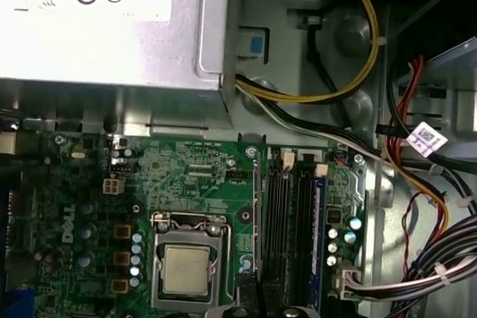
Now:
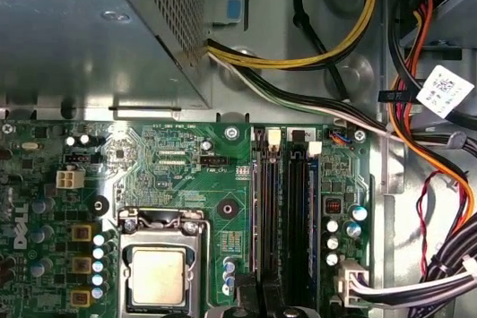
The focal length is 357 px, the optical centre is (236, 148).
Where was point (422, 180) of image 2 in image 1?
[408, 197]
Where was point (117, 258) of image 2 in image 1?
[151, 253]
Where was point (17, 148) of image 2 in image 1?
[67, 156]
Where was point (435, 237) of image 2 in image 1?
[416, 245]
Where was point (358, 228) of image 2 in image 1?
[353, 236]
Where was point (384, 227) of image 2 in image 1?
[374, 235]
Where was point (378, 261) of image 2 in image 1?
[369, 262]
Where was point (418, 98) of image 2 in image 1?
[407, 140]
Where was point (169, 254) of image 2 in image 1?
[195, 252]
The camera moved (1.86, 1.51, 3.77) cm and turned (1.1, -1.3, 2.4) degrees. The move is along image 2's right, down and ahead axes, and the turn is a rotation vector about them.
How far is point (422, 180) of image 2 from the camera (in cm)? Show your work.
In image 1: (408, 197)
Lens distortion: small
Without the rotation = (408, 197) rotated by (-1.1, 1.3, -2.4) degrees = (421, 197)
Parallax in y = 197 - 180 = 17 px
Pixels from centre = 197 - 148 = 49 px
Depth = (focal length · move down - pixels from centre · move ahead) / parallax = (357 · 1.51 - 49 · 3.77) / 17 = (539.07 - 184.73) / 17 = 354.34 / 17 = 20.8 cm
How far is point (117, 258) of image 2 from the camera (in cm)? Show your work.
In image 1: (151, 253)
Lens distortion: small
Without the rotation = (151, 253) rotated by (-1.1, 1.3, -2.4) degrees = (164, 263)
Parallax in x = 164 - 117 = 47 px
Pixels from centre = 164 - 236 = -72 px
Depth = (focal length · move right - pixels from centre · move ahead) / parallax = (357 · 1.86 - (-72) · 3.77) / 47 = (664.02 - (-271.44)) / 47 = 935.46 / 47 = 19.9 cm
